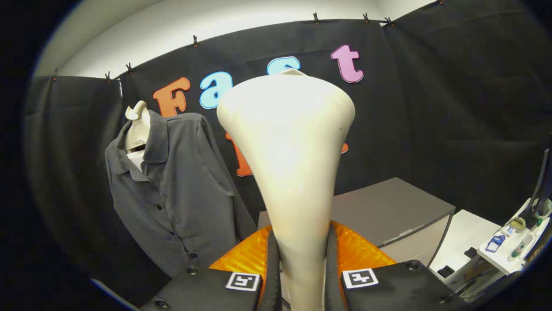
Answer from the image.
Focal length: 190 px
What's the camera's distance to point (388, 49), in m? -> approx. 0.945m
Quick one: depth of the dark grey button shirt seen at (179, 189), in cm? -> approx. 43.7cm
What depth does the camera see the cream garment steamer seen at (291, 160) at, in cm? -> approx. 10.9cm
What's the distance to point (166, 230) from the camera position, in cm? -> approx. 43.5cm
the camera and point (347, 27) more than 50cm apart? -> yes
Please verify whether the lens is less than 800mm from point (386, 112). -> no
